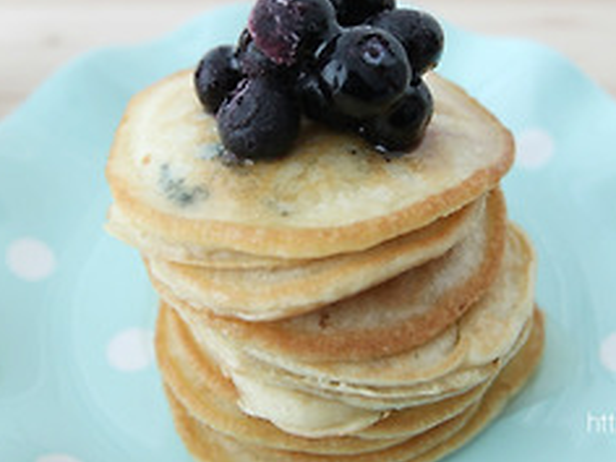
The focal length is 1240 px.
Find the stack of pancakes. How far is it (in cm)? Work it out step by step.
Location: (327, 296)
Edges: (108, 176), (520, 385)
Size in pixels = sqrt((520 - 108)^2 + (385 - 176)^2) = 462 px
Real size: about 8.7 cm
Depth = focal length * real size / size in pixels = 1240 * 8.7 / 462 = 23.4 cm
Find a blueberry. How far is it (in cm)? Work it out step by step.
Location: (364, 71)
Edges: (332, 103), (398, 40)
Size in pixels = sqrt((398 - 332)^2 + (103 - 40)^2) = 91 px
Real size: about 1.6 cm
Depth = focal length * real size / size in pixels = 1240 * 1.6 / 91 = 21.8 cm
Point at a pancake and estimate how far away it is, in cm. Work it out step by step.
Location: (301, 181)
Edges: (108, 181), (505, 170)
Size in pixels = sqrt((505 - 108)^2 + (181 - 170)^2) = 397 px
Real size: about 7.4 cm
Depth = focal length * real size / size in pixels = 1240 * 7.4 / 397 = 23.1 cm
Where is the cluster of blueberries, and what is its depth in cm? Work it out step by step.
Location: (324, 66)
Edges: (199, 97), (442, 37)
Size in pixels = sqrt((442 - 199)^2 + (97 - 37)^2) = 250 px
Real size: about 4.6 cm
Depth = focal length * real size / size in pixels = 1240 * 4.6 / 250 = 22.8 cm
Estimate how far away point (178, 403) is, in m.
0.250
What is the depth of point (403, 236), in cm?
22.7
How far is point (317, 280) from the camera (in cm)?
22.0
